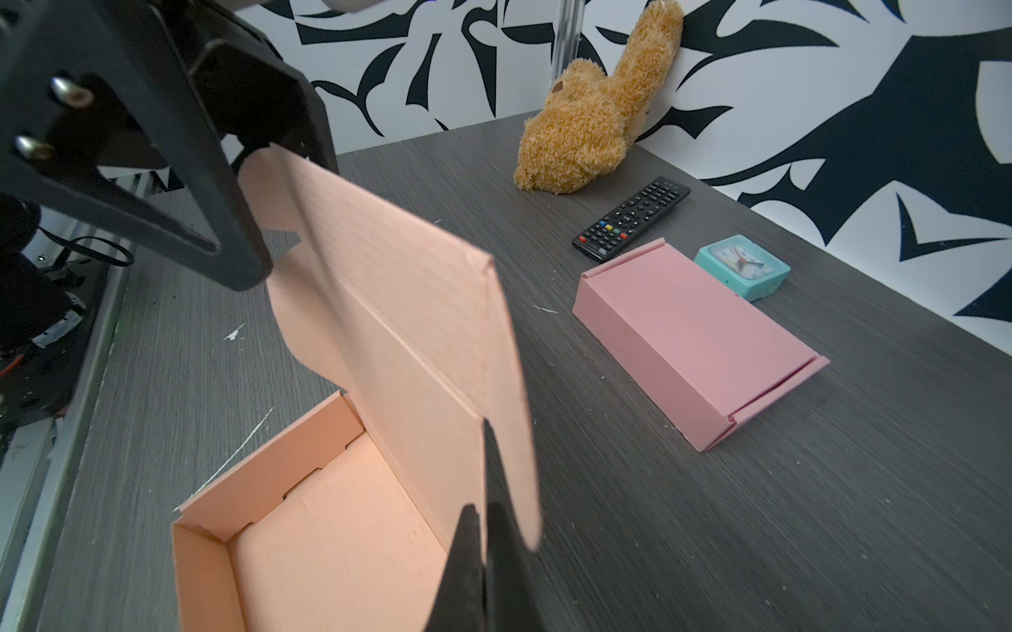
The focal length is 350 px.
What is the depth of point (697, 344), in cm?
26.3
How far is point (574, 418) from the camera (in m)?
0.270
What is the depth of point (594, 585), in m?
0.203
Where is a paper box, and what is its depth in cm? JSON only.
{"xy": [311, 543], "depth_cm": 21.3}
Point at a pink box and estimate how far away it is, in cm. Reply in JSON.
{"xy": [704, 352], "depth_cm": 25.8}
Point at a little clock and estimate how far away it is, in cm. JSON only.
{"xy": [750, 270], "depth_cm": 33.6}
